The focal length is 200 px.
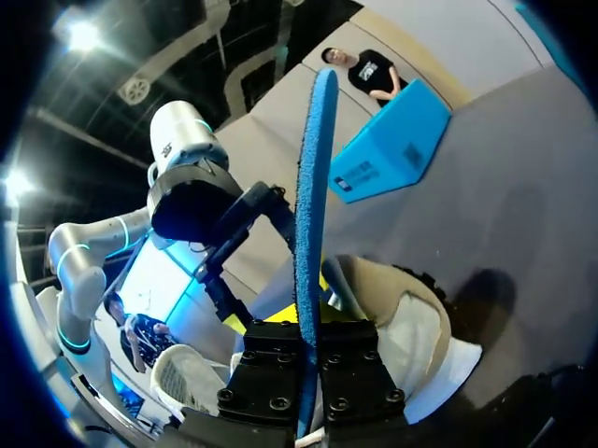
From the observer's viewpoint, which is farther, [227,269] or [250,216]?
[227,269]

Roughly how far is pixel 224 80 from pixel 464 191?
5.232m

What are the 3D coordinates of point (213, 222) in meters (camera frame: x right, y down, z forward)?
(-0.095, -0.007, 0.173)

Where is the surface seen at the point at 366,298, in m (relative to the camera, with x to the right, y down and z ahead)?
(0.027, 0.034, 0.090)

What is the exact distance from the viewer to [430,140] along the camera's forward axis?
1.135 feet

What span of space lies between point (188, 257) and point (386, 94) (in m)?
2.450

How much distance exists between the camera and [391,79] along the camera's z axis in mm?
1294

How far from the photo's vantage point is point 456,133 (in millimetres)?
304

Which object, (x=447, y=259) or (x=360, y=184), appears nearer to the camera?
(x=447, y=259)

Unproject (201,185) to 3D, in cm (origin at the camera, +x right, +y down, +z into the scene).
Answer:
(-8.8, -3.5, 13.6)

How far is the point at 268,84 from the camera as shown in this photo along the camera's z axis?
4256 mm

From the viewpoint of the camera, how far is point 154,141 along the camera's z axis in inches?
7.71

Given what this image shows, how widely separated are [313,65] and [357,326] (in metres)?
2.280

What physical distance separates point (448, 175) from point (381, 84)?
5.679 ft

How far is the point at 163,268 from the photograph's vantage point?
4.975 feet

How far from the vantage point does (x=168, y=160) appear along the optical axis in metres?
0.172

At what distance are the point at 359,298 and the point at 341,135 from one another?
77.06 inches

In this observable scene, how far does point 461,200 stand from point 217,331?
211.9 cm

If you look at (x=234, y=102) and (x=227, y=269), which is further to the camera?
(x=234, y=102)

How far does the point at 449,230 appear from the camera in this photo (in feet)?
0.623

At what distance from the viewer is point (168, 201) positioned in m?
0.119

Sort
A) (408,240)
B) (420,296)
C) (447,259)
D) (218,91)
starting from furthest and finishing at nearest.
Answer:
(218,91) > (408,240) > (447,259) > (420,296)

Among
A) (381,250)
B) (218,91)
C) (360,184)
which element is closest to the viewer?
(381,250)
